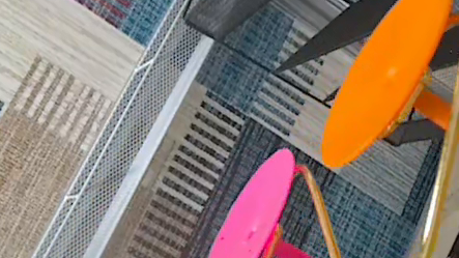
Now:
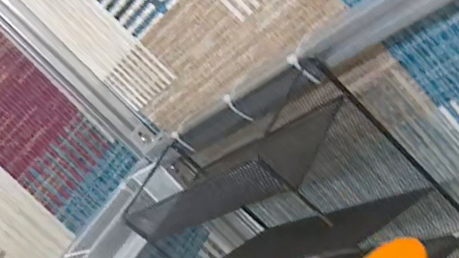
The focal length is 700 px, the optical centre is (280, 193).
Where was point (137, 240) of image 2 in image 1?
[204, 41]
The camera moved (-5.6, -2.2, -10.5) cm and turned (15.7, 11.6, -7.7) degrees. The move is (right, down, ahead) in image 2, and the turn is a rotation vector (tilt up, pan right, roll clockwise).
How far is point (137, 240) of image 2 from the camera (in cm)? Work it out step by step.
In image 1: (204, 41)
Lens distortion: small, but non-square pixels can throw off triangulation
Depth by eye ~ 86.8 cm
